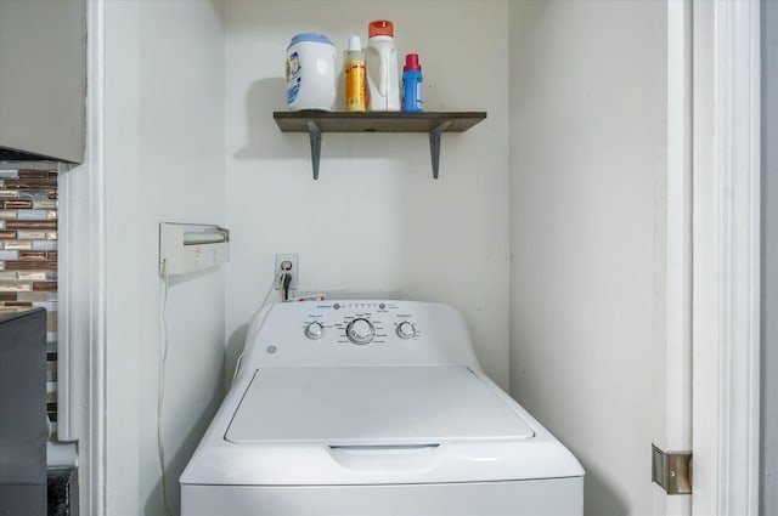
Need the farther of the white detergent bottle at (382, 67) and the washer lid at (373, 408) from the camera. white detergent bottle
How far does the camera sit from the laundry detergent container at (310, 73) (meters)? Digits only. 1.54
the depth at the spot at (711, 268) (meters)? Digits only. 0.92
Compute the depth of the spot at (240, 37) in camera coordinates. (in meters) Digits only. 1.73
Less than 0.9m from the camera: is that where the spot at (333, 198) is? No.
